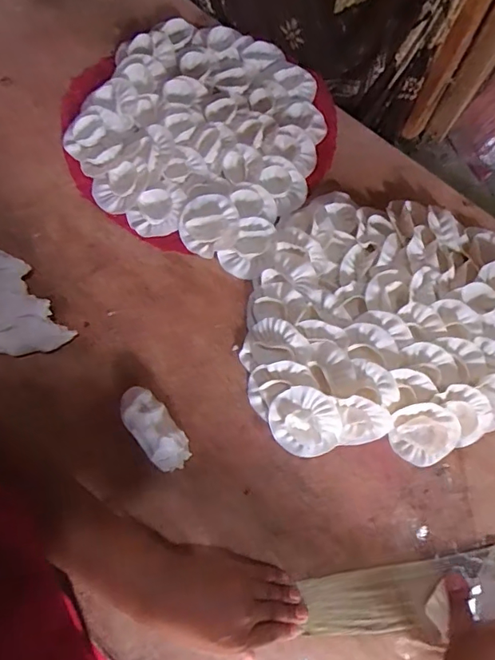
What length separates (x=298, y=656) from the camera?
0.464 meters

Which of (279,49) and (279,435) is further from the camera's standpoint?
(279,49)

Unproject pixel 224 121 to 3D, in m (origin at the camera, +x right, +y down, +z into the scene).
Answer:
(-0.029, -0.263, 0.619)

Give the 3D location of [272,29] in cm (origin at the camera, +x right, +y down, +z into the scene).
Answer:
(3.6, -42.9, 69.9)

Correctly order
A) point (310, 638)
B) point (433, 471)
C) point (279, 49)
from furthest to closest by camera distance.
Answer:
point (279, 49), point (433, 471), point (310, 638)

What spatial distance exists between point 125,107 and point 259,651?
0.622m

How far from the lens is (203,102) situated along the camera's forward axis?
0.641 meters

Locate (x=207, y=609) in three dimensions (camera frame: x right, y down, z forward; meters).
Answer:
(-0.033, 0.231, 0.406)

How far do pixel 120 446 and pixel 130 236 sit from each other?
24.4cm

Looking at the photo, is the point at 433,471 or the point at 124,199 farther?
the point at 124,199

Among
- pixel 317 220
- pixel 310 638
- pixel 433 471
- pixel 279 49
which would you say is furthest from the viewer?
pixel 279 49

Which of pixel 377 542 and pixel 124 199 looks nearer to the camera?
pixel 377 542

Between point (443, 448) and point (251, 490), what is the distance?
0.206 meters

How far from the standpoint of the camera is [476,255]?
1.882 ft

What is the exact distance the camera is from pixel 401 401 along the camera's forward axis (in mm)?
516

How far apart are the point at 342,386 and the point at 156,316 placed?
0.722 feet

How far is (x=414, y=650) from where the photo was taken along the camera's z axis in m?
0.454

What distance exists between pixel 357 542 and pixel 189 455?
7.51 inches

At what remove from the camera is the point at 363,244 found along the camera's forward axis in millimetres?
574

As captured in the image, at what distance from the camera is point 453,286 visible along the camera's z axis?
1.815 ft

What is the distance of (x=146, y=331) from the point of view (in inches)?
21.66

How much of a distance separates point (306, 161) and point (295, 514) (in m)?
0.424

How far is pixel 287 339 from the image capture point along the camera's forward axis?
1.743 feet
